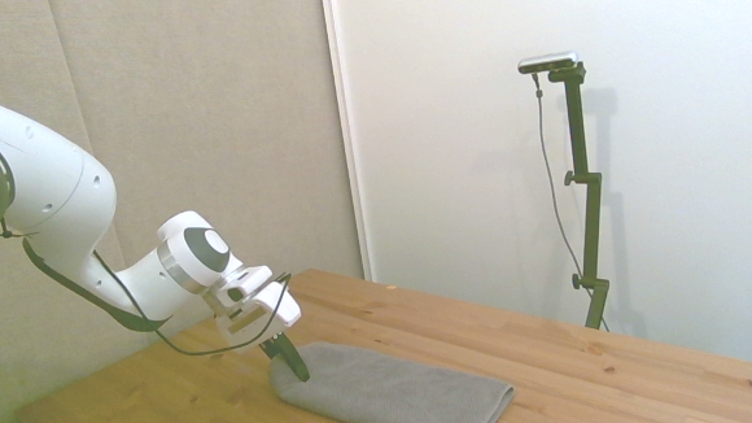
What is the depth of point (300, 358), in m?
0.884
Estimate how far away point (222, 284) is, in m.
0.836
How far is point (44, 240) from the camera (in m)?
0.565
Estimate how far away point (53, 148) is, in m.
0.527
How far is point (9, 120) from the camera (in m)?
0.495
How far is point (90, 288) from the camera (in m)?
0.668
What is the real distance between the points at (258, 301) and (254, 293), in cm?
1.4
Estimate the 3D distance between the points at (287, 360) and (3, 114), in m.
0.550
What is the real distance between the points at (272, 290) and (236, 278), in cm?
7.1
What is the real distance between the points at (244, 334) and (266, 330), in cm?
6.6
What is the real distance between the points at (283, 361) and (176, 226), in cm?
29.2
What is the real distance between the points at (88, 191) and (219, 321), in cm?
41.6
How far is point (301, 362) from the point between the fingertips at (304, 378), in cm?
3.2
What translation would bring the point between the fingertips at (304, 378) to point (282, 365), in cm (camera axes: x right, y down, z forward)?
-3.7, -2.4, -0.5
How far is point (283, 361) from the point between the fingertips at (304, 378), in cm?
4.7
